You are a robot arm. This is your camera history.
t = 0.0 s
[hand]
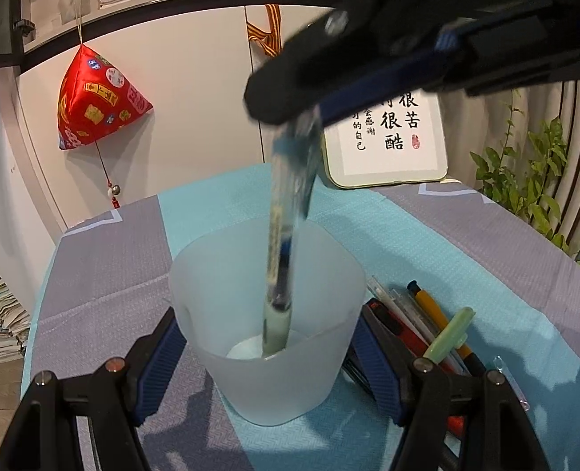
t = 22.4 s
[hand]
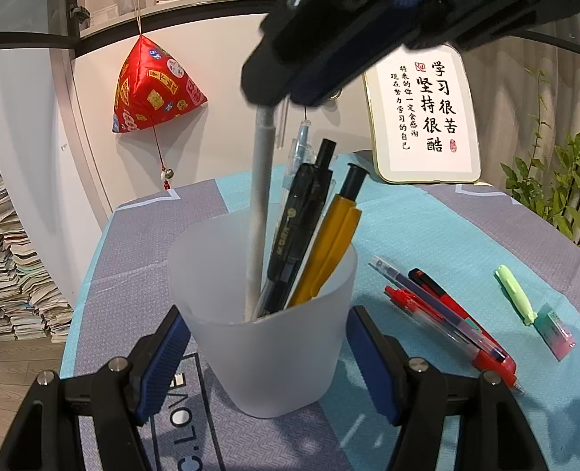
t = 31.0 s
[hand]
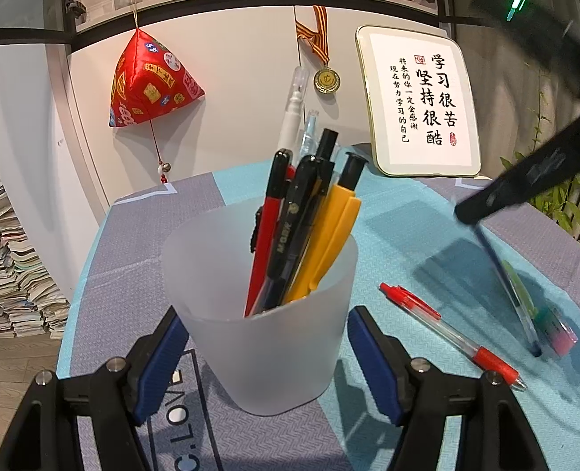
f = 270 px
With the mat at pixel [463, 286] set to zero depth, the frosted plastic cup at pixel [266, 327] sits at -11.5 cm.
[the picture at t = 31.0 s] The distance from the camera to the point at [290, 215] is 9.1 cm.
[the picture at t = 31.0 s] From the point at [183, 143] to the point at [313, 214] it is 56.1 cm.
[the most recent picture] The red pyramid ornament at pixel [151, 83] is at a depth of 35.1 cm.
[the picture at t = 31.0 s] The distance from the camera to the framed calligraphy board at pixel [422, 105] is 33.5 cm.
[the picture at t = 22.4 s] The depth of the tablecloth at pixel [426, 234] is 26.3 cm.
